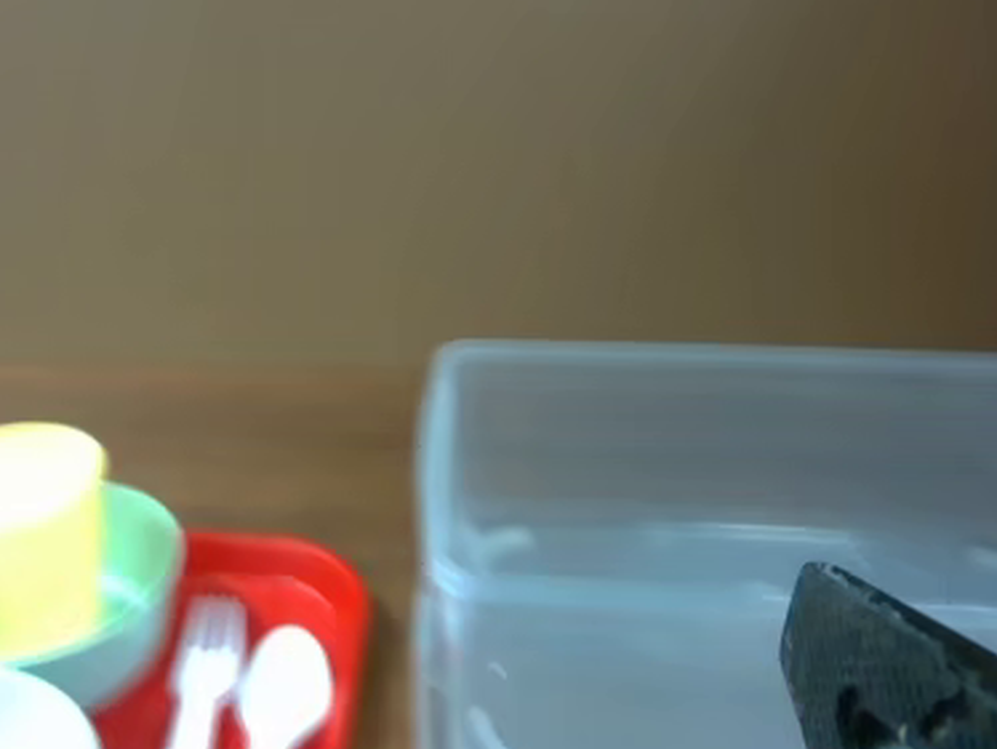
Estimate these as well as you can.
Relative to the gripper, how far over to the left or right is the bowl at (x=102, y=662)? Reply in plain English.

Probably 0.105 m left.

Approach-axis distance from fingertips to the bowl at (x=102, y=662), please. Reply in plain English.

Approx. 0.170 m.

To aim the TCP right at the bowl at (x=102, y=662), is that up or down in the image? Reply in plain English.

It has to go down to point at the bowl at (x=102, y=662).

